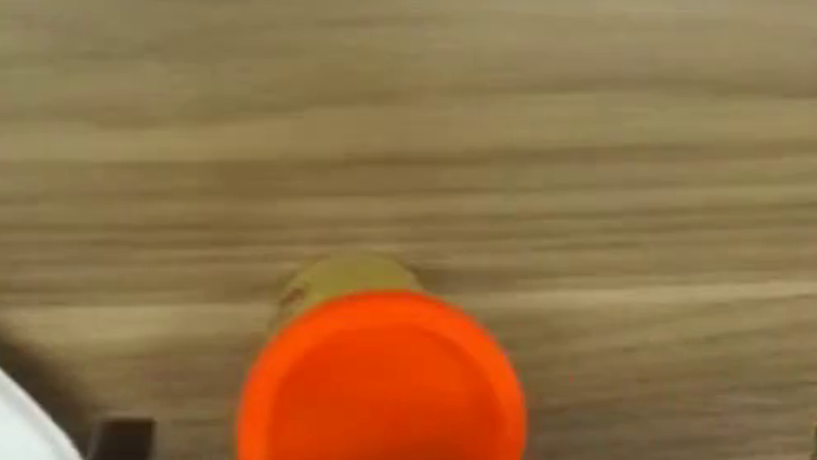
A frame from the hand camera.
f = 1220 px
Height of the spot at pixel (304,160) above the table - 0 mm
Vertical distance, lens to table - 253 mm
